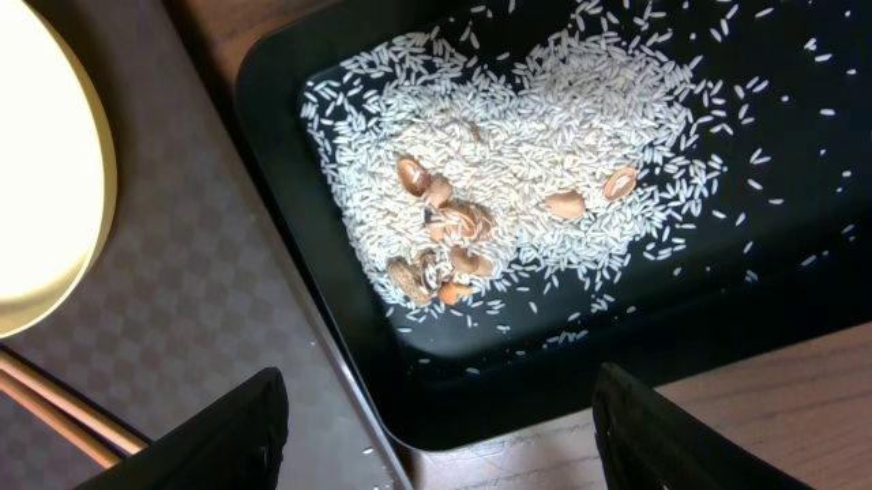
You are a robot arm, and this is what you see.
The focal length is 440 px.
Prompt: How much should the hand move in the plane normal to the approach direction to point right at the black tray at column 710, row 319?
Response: Right 13.2 cm; down 4.9 cm

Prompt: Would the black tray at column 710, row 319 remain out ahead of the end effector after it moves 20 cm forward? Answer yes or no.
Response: No

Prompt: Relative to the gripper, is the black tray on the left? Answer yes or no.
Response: No

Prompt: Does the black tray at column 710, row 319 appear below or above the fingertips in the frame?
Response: Above

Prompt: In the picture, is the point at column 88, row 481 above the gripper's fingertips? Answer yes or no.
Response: No

